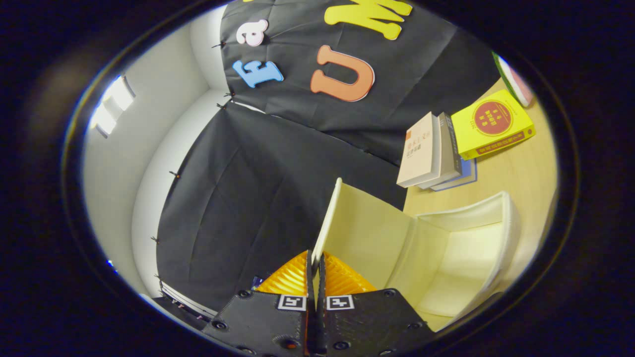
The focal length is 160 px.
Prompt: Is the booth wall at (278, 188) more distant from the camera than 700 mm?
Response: yep

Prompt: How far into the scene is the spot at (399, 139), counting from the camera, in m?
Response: It's 0.793 m away.

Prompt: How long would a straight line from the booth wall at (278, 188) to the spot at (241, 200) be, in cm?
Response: The distance is about 25.1 cm.

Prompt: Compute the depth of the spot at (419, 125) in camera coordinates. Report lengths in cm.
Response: Around 49.5 cm.

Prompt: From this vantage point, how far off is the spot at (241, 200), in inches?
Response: Roughly 35.2 in from the viewpoint.

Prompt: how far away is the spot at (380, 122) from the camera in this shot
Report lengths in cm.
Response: That's 76.4 cm.

